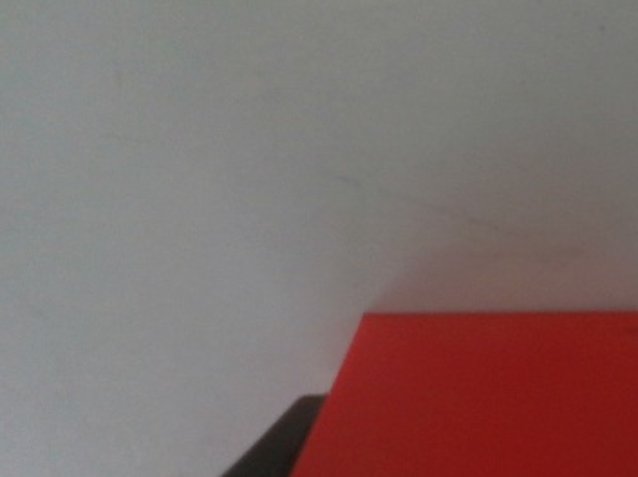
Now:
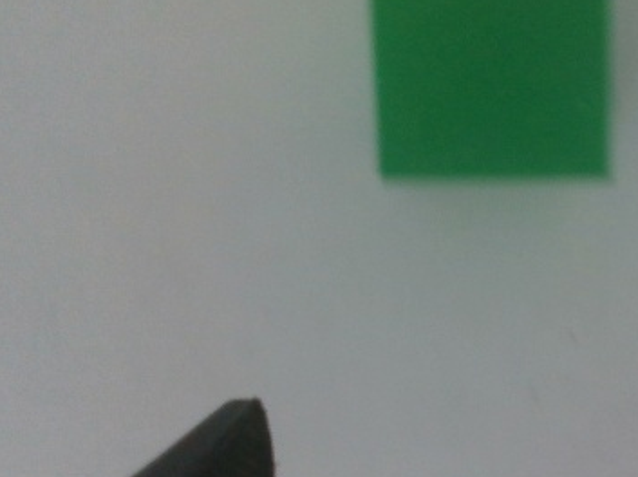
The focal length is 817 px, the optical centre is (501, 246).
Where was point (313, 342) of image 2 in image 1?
out of view
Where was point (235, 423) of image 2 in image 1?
on the gripper
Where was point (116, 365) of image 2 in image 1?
out of view
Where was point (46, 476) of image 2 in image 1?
out of view
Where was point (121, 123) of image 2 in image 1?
out of view
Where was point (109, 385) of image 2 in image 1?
out of view
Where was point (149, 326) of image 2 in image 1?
out of view
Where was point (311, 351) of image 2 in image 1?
out of view
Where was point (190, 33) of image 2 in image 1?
out of view
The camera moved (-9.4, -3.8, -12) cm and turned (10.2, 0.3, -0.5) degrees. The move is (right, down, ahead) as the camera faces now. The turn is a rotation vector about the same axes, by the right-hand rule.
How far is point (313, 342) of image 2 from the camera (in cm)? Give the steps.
Match in image 1: out of view, so can't triangulate
Estimated depth ~ 22.7 cm
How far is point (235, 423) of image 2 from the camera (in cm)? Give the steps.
Match in image 1: it moves with the camera, so can't triangulate
Estimated depth ~ 10.5 cm
